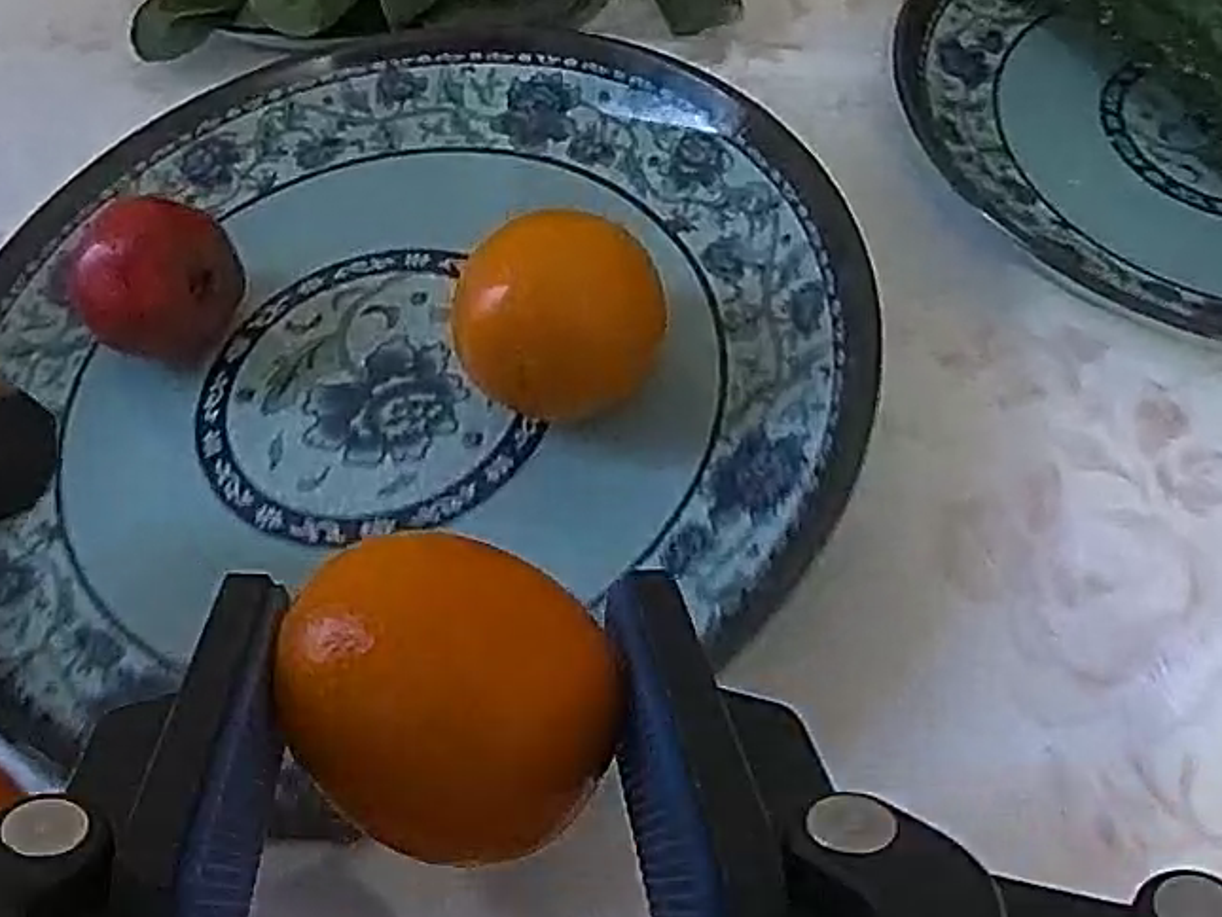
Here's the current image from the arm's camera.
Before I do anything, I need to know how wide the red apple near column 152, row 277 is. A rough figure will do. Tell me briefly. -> Somewhere near 3 centimetres.
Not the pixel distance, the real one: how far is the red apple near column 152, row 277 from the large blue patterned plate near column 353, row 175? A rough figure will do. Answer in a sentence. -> My estimate is 6 centimetres.
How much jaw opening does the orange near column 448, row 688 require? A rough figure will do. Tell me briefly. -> roughly 3 centimetres
